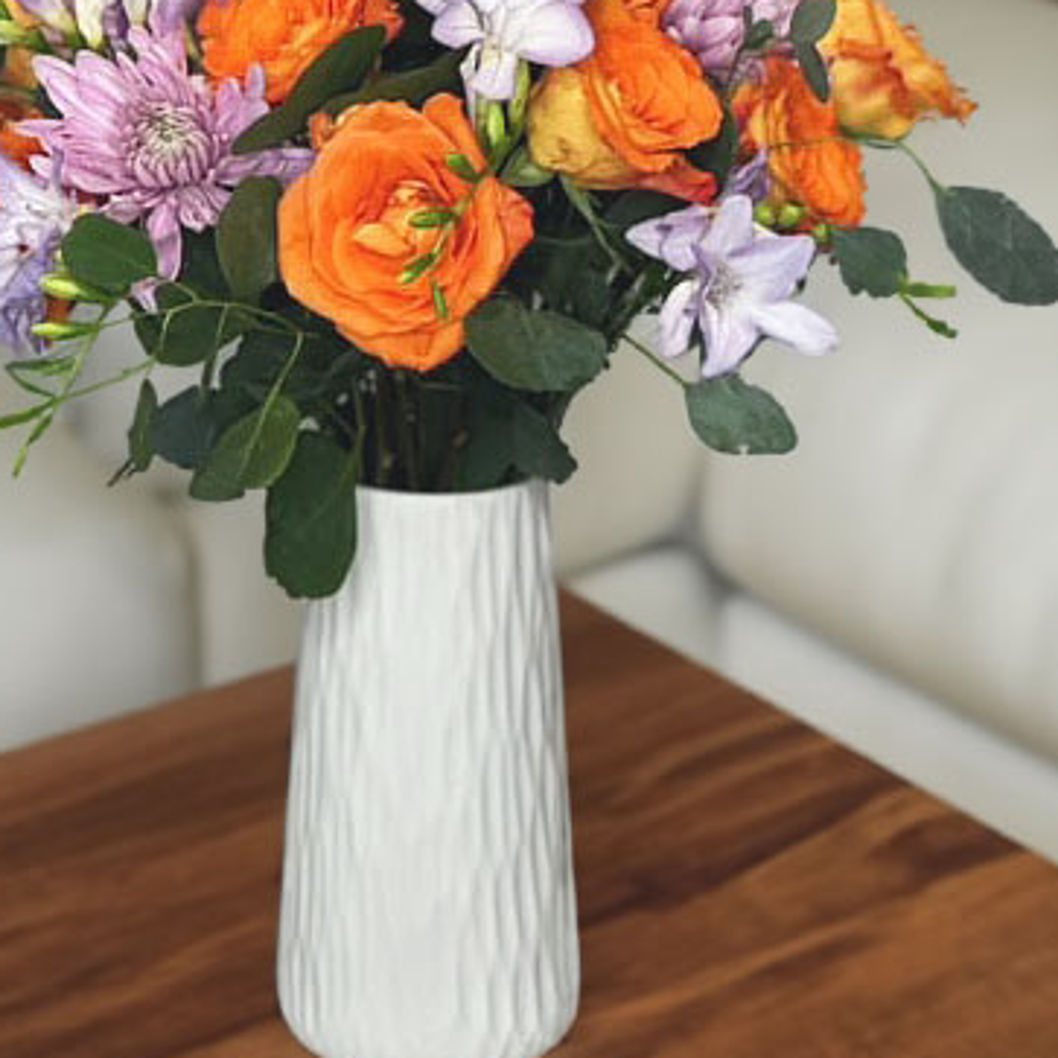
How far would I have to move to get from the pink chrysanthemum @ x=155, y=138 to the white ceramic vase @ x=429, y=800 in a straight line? 0.248 m.
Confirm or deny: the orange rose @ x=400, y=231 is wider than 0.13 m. No.
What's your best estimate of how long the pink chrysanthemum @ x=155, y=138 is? 0.086 m.
